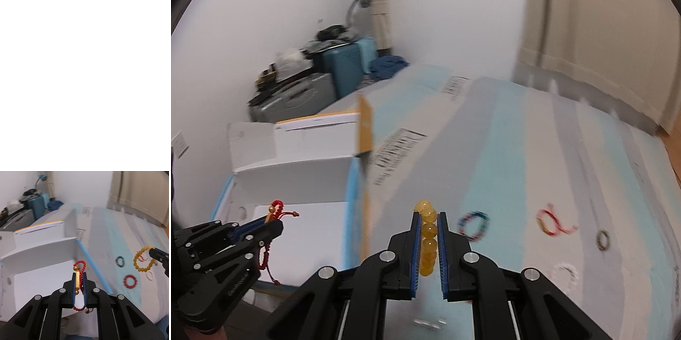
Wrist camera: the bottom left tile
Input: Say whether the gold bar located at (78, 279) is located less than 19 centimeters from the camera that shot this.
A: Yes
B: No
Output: A
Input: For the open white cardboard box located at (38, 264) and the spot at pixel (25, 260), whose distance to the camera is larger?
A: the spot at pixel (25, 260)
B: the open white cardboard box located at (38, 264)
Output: B
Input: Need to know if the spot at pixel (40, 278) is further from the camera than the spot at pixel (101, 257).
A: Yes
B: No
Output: B
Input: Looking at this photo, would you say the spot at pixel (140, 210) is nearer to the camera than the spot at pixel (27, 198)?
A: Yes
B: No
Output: B
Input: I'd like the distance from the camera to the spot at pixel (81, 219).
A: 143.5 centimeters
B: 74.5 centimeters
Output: B
